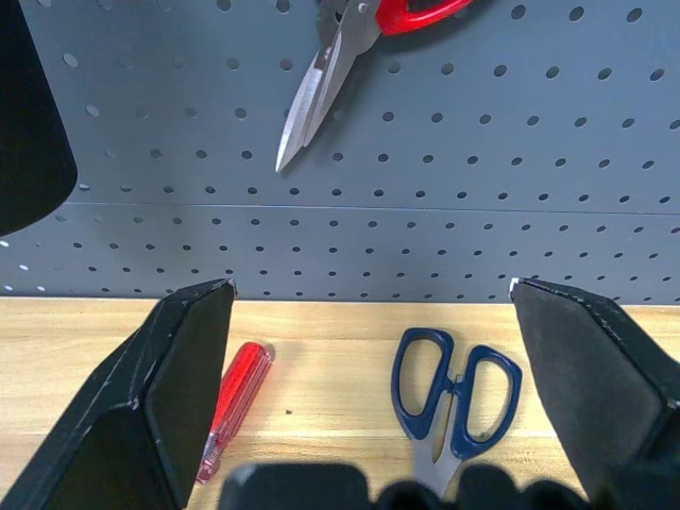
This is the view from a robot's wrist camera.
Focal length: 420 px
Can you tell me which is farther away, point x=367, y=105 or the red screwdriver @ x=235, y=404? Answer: The red screwdriver @ x=235, y=404.
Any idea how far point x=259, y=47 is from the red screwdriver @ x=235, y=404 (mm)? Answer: Around 204 millimetres.
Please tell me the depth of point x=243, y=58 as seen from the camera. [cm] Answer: Around 19.7 centimetres.
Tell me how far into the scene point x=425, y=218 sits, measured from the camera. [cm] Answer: Around 27.6 centimetres.
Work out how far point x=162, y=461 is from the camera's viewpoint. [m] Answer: Around 0.065 metres.
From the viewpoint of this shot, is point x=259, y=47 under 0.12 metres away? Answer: No.
